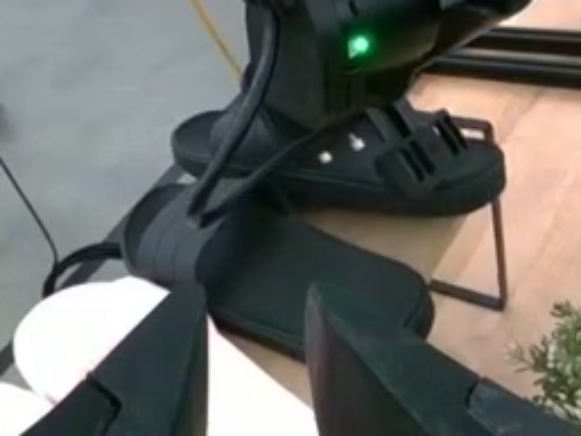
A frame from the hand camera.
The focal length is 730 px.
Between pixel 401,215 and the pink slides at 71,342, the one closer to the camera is the pink slides at 71,342.
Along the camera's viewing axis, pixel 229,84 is 8.4 feet out.
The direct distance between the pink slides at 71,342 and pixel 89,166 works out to 6.9 feet.
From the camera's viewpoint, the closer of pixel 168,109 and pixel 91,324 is pixel 91,324.
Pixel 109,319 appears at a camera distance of 1.4 feet.
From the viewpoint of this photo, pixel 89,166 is 8.0 feet away.
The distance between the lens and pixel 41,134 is 8.7 feet.
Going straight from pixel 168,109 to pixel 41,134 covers 1.7 feet.
